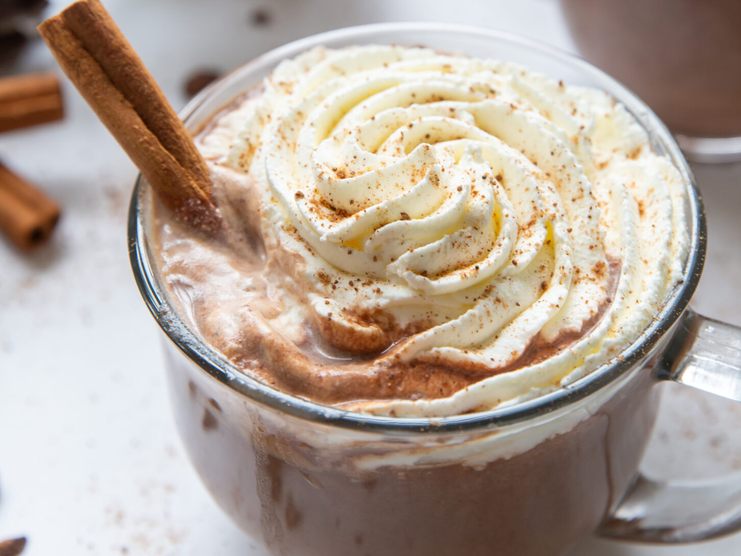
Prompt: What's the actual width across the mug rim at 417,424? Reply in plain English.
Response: Maybe 9 cm.

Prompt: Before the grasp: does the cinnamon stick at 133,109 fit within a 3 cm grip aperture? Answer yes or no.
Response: yes

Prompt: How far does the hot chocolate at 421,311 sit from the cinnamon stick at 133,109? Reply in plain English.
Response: I'd say 7 cm.

